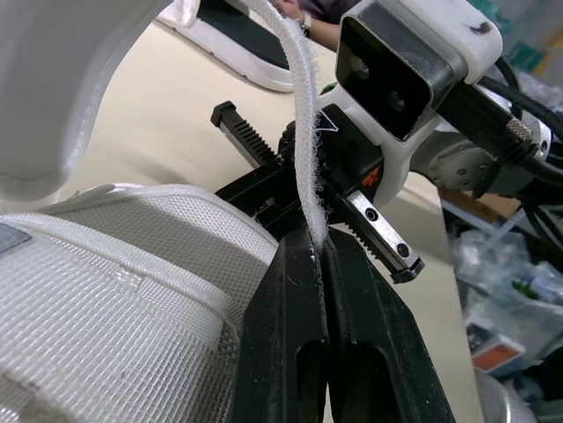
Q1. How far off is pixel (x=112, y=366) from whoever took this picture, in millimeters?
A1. around 65 mm

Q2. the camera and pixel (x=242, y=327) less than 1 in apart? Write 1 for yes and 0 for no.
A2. 0

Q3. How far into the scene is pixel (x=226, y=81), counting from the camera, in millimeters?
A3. around 309 mm

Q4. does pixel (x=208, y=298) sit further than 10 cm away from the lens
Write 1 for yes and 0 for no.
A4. 0

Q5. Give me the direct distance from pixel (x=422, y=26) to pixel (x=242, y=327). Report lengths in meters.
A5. around 0.109 m

